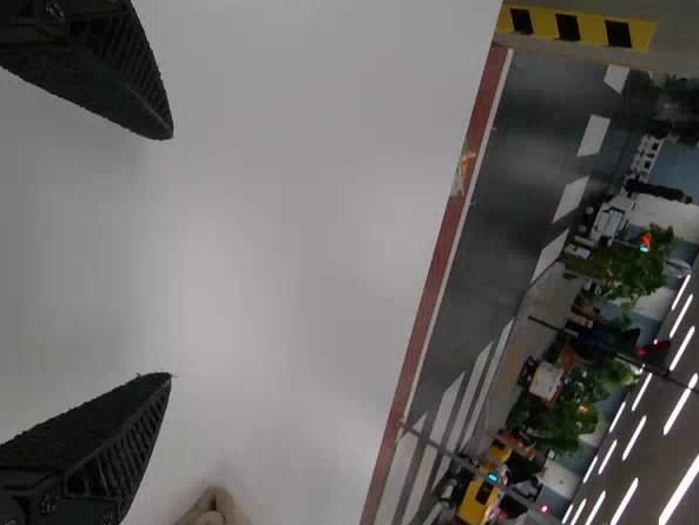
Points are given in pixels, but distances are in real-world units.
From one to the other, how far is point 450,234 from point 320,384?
9.329 feet

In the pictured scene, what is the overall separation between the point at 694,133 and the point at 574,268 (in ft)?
23.51

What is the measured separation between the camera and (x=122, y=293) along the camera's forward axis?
0.26 m

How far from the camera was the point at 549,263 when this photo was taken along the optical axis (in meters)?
7.51

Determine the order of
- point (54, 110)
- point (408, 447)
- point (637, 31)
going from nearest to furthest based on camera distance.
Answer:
1. point (54, 110)
2. point (637, 31)
3. point (408, 447)

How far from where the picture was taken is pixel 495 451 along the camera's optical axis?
864.8cm

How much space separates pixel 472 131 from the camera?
2825 mm

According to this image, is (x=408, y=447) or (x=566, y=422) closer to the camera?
(x=408, y=447)

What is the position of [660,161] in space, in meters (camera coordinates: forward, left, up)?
(12.418, -8.543, 2.786)

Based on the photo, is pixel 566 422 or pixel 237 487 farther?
pixel 566 422

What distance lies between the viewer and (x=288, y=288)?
0.39 m

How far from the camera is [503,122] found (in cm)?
321.1

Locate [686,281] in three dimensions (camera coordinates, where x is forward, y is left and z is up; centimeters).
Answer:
(1107.2, -822.7, -46.2)

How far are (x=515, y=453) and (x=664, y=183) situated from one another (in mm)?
8645

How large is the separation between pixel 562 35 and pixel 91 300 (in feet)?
6.93

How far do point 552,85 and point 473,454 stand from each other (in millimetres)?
6414

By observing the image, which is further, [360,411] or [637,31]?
[637,31]

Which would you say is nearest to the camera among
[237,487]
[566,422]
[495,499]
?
[237,487]

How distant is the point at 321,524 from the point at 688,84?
14.15 meters

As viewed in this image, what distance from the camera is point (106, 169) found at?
225mm

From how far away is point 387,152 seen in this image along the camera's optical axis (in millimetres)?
430

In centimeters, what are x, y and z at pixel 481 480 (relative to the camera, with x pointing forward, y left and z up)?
(688.5, -196.9, -325.5)

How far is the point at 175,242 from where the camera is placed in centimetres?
27.5
